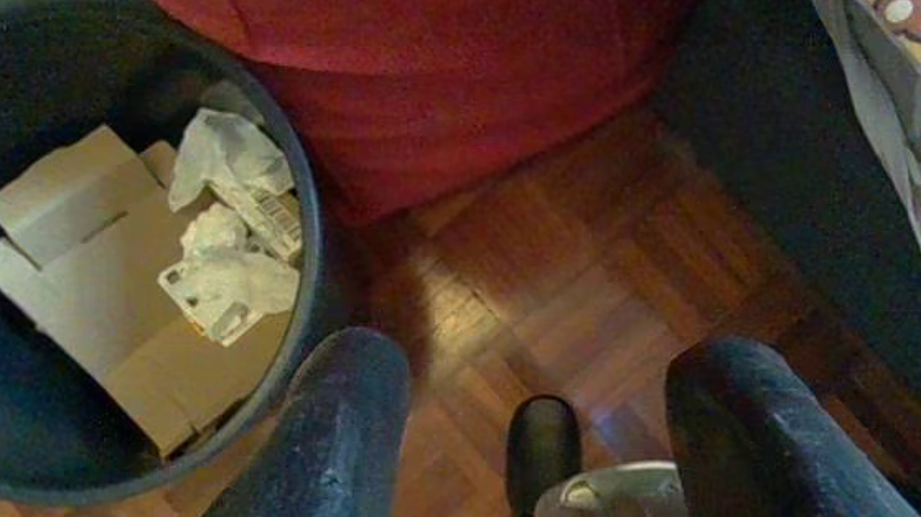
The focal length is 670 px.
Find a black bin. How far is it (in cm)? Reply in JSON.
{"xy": [48, 73], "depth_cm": 43.9}
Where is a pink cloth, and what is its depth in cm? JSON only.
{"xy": [425, 63], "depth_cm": 42.2}
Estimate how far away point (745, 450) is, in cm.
7.7
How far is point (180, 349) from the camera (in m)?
0.525
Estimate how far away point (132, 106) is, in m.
0.487
